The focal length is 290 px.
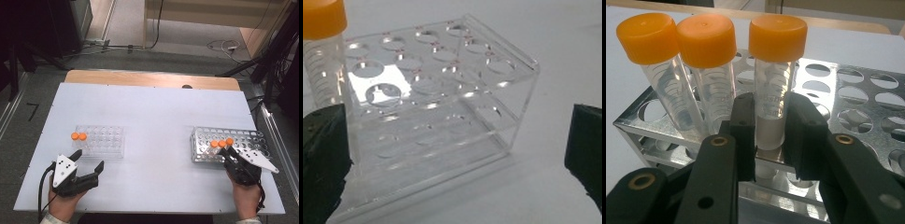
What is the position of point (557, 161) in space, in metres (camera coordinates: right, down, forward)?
(0.075, 0.036, 0.217)

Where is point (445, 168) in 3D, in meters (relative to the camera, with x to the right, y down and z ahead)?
(-0.005, 0.039, 0.200)

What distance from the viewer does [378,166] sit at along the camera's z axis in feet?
0.535

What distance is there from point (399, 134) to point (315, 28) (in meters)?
0.076

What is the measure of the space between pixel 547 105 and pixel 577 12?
0.235 meters

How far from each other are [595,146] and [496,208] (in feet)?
0.356

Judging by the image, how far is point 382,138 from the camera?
15.2cm

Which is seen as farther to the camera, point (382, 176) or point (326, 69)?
point (382, 176)

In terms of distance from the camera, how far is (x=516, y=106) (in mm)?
259

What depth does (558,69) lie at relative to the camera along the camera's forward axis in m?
0.313

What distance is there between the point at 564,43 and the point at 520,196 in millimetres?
234

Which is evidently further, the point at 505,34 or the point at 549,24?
the point at 549,24

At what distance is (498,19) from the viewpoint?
0.394 m

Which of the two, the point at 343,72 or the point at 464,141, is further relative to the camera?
the point at 464,141

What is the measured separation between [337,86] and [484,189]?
119 millimetres

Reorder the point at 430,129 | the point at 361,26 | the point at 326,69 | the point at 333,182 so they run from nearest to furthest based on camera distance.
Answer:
the point at 333,182, the point at 326,69, the point at 430,129, the point at 361,26

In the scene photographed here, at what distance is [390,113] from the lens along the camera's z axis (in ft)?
0.445

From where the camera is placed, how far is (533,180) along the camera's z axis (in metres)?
0.202

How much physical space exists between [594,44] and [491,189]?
0.843 feet

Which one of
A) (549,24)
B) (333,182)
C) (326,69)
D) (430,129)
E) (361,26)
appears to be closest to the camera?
(333,182)

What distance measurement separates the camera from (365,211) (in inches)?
6.68

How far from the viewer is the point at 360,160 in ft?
0.484

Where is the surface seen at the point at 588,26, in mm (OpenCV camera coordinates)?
(178, -113, 402)
